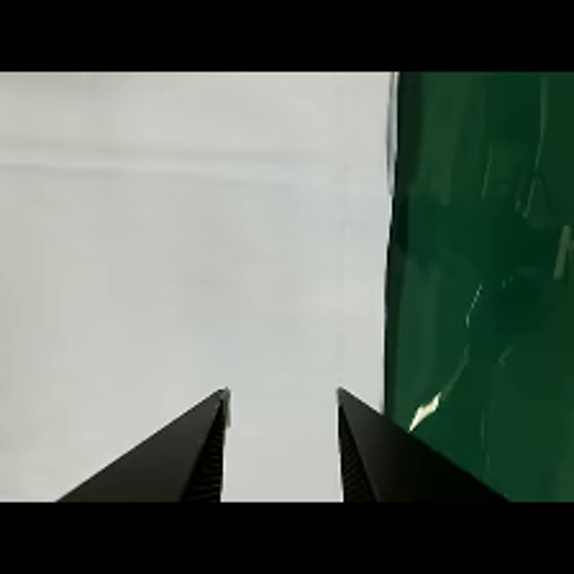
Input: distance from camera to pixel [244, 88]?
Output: 27.2 cm.
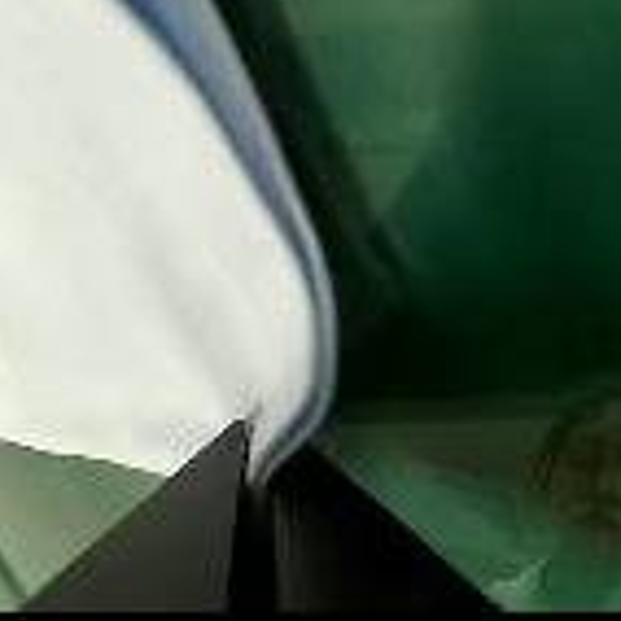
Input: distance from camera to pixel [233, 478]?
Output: 13.9 cm.
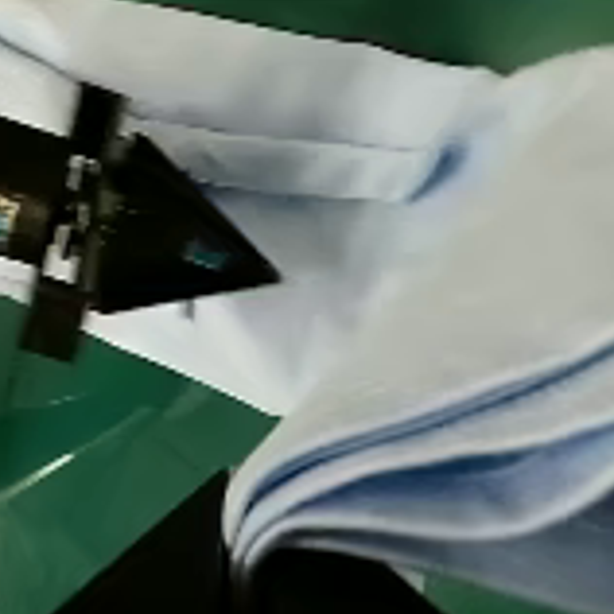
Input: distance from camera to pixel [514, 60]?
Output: 39.1 cm.
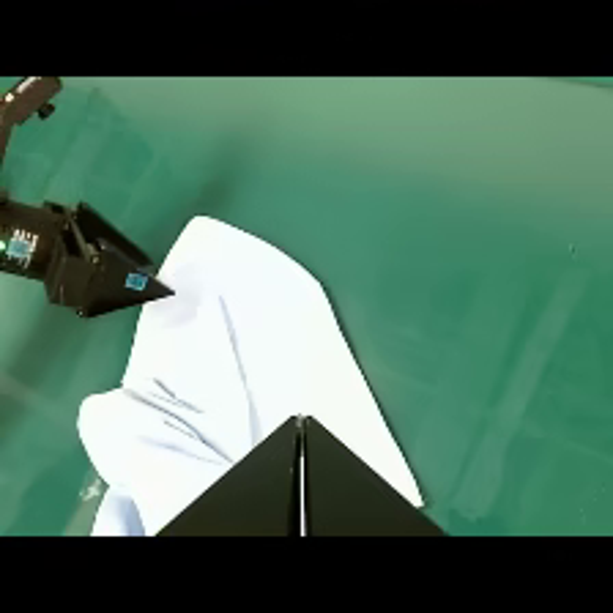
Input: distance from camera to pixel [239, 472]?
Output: 13.1 cm.
